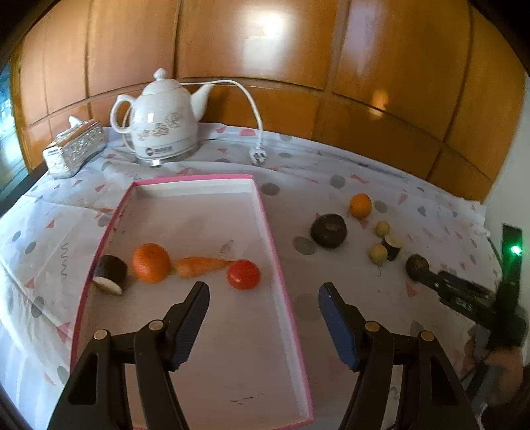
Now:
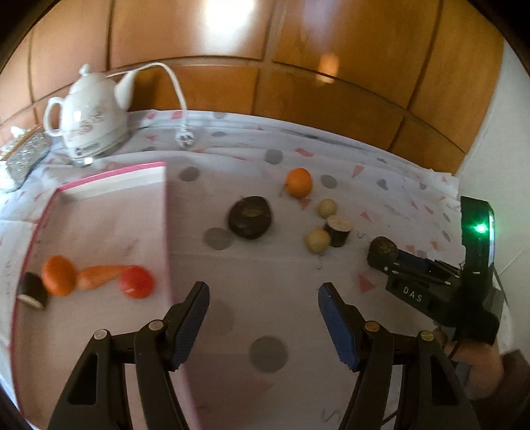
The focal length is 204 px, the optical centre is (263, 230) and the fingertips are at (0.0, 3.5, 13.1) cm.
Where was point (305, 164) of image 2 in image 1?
[363, 190]
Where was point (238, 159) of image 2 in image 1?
[309, 181]
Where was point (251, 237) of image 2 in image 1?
[331, 247]
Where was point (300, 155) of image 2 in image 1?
[358, 182]
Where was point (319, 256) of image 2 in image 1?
[378, 266]
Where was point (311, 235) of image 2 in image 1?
[375, 249]
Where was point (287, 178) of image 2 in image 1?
[351, 201]
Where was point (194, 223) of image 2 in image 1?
[282, 231]
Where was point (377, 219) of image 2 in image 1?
[417, 241]
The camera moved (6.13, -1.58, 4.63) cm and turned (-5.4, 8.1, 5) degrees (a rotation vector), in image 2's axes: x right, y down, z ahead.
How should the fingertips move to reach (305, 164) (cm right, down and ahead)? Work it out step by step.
In image 1: (363, 190)
Lens distortion: too large to triangulate
Estimated depth: about 32.5 cm
Right of the camera: about 7.2 cm
Down from the camera: about -11.1 cm
From the fingertips = (right, down, depth) - fingertips = (7.2, -11.1, 32.5) - (0.0, 3.5, 13.1) = (7.2, -14.6, 19.4) cm
Would closing now pinch that exact spot? no
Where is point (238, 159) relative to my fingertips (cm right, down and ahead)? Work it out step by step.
In image 1: (309, 181)
Lens distortion: too large to triangulate
Estimated depth: about 29.3 cm
Right of the camera: about -3.8 cm
Down from the camera: about -10.7 cm
From the fingertips = (right, down, depth) - fingertips = (-3.8, -10.7, 29.3) - (0.0, 3.5, 13.1) = (-3.8, -14.2, 16.2) cm
Would closing now pinch that exact spot? no
